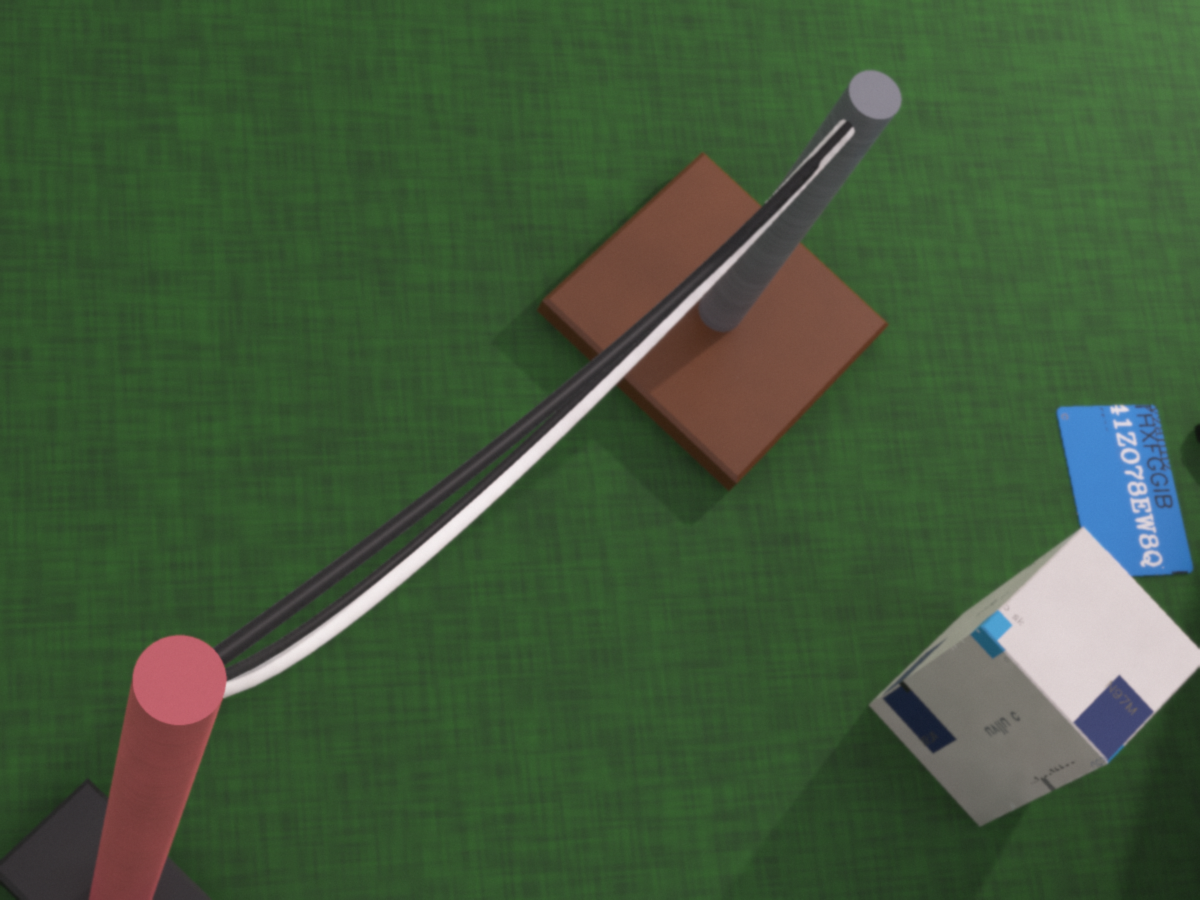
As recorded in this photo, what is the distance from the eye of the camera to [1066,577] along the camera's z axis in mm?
865

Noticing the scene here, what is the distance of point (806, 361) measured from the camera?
3.273 ft

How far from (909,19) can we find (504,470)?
453 mm

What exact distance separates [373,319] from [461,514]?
0.216m

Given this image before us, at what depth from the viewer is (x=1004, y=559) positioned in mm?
1003

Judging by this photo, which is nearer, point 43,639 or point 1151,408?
point 43,639

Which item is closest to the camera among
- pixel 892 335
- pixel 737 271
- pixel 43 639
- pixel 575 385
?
pixel 575 385

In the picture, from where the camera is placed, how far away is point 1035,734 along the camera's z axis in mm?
868

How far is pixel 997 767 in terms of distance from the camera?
0.907 metres

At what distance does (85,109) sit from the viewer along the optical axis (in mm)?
970

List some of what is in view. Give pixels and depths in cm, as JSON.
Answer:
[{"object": "box", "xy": [1038, 680], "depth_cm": 84.5}]

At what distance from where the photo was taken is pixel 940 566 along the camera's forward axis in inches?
39.13

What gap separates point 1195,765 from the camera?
990 millimetres

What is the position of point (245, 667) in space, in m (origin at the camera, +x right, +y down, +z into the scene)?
(-0.100, 0.061, 0.611)

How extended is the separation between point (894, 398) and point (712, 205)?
125 mm

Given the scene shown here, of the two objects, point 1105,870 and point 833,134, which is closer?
point 833,134

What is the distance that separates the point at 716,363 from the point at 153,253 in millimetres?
256

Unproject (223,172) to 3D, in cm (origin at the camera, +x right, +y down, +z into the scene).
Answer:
(-17.0, -12.5, 97.5)
